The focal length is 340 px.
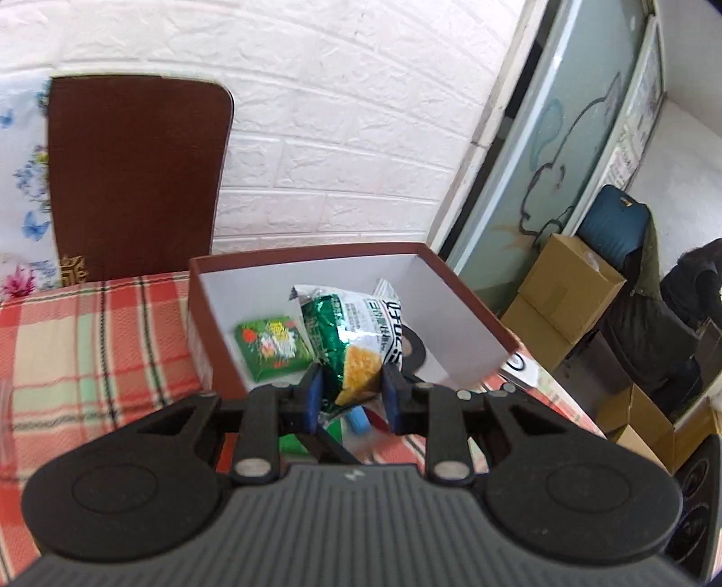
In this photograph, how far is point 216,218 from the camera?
0.42m

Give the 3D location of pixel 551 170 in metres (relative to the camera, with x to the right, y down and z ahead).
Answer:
(0.622, -0.376, 0.867)

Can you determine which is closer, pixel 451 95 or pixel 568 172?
pixel 451 95

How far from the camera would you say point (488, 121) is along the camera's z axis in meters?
0.57

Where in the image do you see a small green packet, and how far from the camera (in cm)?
[271,346], 32.0 cm

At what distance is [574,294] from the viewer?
1036mm

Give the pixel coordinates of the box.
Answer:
(465, 312)

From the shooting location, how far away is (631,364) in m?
1.12

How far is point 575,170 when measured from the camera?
990 mm

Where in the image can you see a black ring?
(413, 346)

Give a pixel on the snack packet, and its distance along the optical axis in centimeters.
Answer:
[357,343], 14.0 centimeters

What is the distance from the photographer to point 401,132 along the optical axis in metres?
0.51

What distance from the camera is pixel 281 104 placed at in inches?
14.45

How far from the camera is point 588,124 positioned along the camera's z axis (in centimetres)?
84.1

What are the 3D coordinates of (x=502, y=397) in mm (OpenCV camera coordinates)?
(46, 32, 91)

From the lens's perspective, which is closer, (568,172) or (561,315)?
(568,172)

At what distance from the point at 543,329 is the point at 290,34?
50.07 inches

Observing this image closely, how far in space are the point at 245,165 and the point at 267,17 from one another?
0.19 meters

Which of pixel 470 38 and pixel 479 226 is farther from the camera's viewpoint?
pixel 479 226

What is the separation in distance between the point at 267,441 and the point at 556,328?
1.32 m

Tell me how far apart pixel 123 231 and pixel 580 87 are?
1137mm
